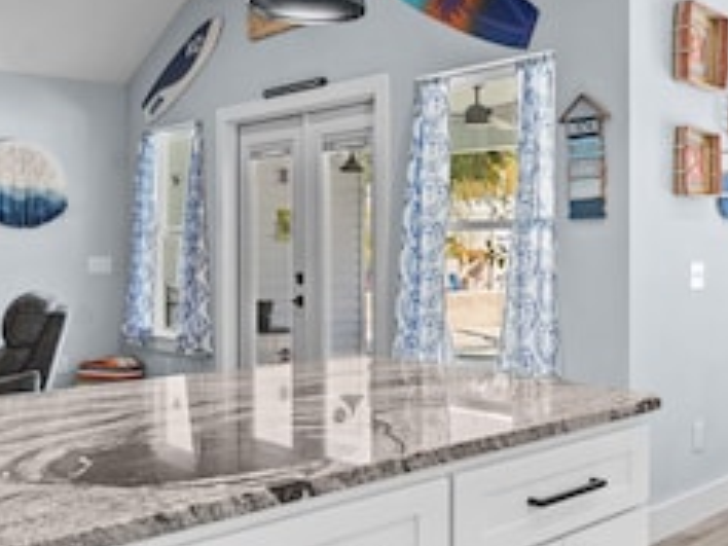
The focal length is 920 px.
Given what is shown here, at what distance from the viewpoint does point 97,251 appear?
24.4 feet

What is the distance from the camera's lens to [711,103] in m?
4.18

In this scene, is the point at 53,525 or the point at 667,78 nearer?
the point at 53,525

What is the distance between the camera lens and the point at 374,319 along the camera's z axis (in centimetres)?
529

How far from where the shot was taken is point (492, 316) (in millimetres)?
4576

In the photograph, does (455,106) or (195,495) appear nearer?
(195,495)

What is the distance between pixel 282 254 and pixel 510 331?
2197 mm

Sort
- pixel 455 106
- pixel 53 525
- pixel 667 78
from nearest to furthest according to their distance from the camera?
pixel 53 525 < pixel 667 78 < pixel 455 106

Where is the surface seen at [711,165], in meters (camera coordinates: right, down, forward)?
(1.62, -0.50, 4.05)

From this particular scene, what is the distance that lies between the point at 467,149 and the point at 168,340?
3266 mm

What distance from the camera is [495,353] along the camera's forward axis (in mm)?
4571

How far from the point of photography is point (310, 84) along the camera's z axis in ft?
18.4

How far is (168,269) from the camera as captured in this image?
7.26 metres

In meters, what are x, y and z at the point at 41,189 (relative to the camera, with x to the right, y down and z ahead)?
(-2.27, -0.61, 7.12)

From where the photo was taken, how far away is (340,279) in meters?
5.60

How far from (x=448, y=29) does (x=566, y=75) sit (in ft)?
2.78

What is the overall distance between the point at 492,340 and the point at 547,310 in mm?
550

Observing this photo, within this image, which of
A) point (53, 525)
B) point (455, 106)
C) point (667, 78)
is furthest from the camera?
point (455, 106)

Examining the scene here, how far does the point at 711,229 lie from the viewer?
4.19m

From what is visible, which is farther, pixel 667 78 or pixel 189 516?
pixel 667 78

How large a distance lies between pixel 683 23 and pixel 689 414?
1.79 meters

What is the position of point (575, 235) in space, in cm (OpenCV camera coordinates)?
(96, -17, 403)

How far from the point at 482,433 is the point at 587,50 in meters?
2.73
